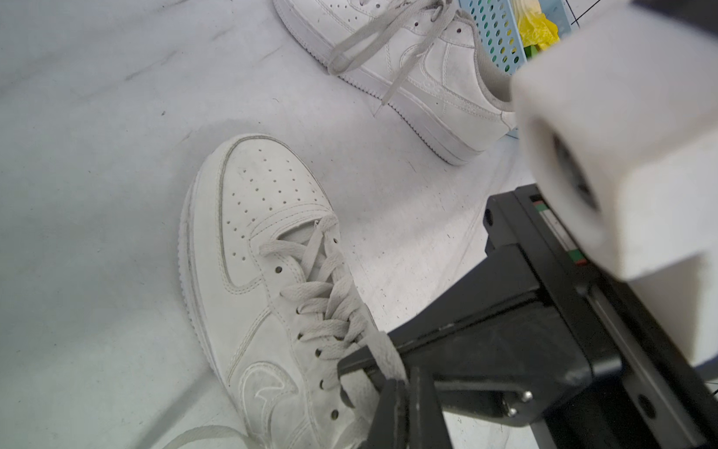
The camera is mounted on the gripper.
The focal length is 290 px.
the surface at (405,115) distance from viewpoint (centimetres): 32.9
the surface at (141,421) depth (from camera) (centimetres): 18.1
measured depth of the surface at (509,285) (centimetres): 9.4
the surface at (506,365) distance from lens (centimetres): 8.2
